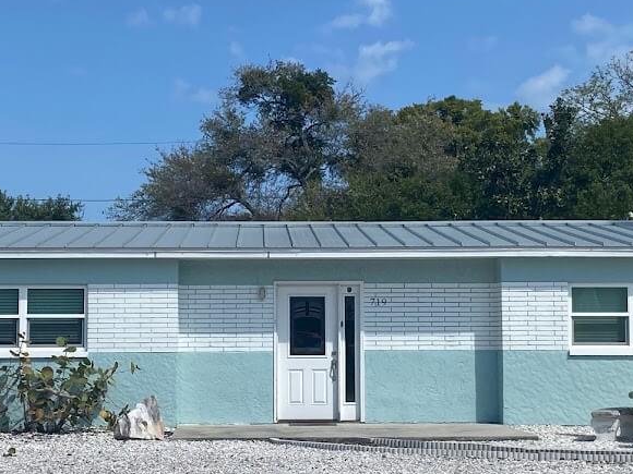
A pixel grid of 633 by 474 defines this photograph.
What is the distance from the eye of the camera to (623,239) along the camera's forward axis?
1788 centimetres

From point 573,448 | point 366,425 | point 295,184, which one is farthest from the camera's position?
point 295,184

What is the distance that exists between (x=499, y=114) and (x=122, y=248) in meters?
29.9

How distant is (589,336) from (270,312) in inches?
187

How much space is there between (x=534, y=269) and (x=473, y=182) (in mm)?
15931

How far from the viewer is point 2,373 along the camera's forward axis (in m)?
16.5

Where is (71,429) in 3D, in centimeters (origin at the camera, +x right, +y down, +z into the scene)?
(-350, 276, 1644)

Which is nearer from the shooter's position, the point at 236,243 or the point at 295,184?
the point at 236,243

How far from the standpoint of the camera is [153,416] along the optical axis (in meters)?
15.2

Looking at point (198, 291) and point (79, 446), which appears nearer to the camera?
point (79, 446)

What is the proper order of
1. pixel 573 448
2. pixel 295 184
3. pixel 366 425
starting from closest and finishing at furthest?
pixel 573 448
pixel 366 425
pixel 295 184

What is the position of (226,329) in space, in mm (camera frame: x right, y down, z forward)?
(-1331, 1371, 17099)

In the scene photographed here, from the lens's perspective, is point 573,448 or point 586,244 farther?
point 586,244

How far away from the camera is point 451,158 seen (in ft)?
128

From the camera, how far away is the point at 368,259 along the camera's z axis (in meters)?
17.1

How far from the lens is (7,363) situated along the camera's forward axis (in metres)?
16.6

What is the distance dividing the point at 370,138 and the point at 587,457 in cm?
2824

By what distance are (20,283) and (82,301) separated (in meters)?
0.93

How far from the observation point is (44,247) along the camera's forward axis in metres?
16.6

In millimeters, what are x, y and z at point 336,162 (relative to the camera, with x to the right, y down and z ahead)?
(705, -2596, 40816)

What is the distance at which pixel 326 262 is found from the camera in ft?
56.6

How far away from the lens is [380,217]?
32.4 metres

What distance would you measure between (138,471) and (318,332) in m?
5.57
